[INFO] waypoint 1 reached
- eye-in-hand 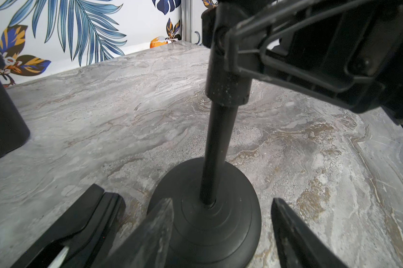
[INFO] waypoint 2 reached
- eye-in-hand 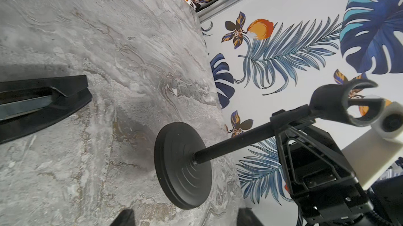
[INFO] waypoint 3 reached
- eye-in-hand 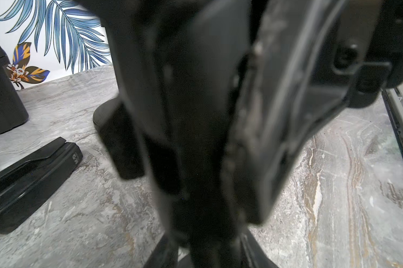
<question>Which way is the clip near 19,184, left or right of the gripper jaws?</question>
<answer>left</answer>
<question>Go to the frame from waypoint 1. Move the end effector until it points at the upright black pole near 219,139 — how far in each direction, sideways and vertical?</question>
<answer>left: 0.003 m, up: 0.031 m</answer>
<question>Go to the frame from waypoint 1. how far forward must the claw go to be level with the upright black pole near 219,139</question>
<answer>0.020 m</answer>
